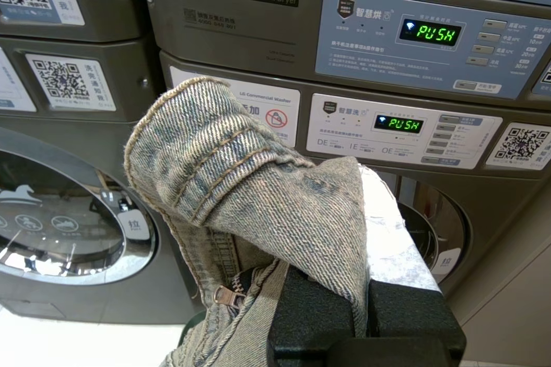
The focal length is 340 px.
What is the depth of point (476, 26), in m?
0.41
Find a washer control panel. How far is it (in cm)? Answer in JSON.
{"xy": [399, 130], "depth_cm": 51.6}
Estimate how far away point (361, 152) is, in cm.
55.0
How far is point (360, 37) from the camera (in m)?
0.42
